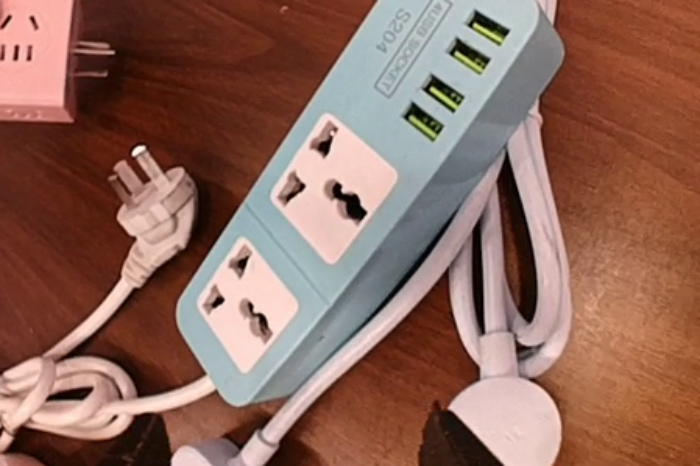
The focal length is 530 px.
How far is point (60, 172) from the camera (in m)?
0.277
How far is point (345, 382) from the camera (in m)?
0.185
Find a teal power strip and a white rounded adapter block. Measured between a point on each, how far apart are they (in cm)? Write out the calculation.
Teal power strip: pixel (454, 53), depth ≈ 14.8 cm
White rounded adapter block: pixel (509, 412), depth ≈ 13.0 cm
Offset across the image ≈ 10.4 cm
Depth offset = 14.8 - 13.0 = 1.8 cm
Distance = √(offset across the image² + depth offset²) = √(10.4² + 1.8²) = 10.6 cm
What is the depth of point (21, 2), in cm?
20.8
